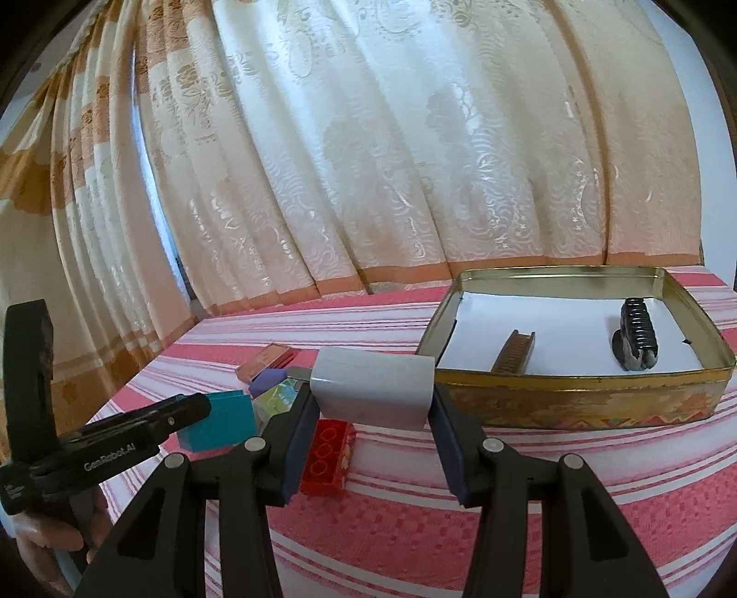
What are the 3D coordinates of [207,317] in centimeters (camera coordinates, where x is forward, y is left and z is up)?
(69.2, 45.7, -0.1)

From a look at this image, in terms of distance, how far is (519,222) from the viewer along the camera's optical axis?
0.354m

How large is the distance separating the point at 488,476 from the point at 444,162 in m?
0.400

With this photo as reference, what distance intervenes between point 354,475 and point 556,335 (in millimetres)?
234

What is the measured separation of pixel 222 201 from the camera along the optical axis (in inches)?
19.20

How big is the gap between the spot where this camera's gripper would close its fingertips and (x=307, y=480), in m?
0.098

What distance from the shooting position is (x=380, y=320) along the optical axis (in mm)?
402

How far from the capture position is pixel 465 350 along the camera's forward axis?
0.901 feet

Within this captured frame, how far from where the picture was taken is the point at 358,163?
385mm

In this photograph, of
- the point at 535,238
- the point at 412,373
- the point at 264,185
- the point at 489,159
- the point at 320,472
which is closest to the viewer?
the point at 412,373

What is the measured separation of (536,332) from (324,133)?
0.431m

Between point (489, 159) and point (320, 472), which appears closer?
point (320, 472)

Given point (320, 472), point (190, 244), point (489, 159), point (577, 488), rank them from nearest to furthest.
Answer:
point (577, 488), point (320, 472), point (489, 159), point (190, 244)

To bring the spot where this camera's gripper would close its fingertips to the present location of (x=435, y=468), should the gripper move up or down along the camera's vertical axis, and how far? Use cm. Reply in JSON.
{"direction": "down", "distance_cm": 7.1}

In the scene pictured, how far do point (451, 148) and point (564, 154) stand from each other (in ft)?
0.551

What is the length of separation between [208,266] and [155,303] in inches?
6.79

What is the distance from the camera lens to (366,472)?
188mm

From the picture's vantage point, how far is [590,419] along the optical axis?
0.478ft

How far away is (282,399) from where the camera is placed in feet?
0.817

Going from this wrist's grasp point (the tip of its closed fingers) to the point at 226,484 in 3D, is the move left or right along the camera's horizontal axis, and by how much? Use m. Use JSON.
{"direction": "left", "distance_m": 0.039}

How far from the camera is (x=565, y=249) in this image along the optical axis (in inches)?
13.85

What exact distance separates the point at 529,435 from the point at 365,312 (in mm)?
308

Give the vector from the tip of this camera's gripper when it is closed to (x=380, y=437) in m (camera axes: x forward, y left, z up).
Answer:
(0.086, -0.006, -0.061)

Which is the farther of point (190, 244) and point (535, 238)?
point (190, 244)

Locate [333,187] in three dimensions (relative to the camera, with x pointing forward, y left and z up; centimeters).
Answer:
(45.5, 6.8, 22.6)

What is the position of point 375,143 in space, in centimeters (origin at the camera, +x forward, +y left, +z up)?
(34.5, -0.5, 24.4)

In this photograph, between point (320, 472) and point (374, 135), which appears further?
point (374, 135)
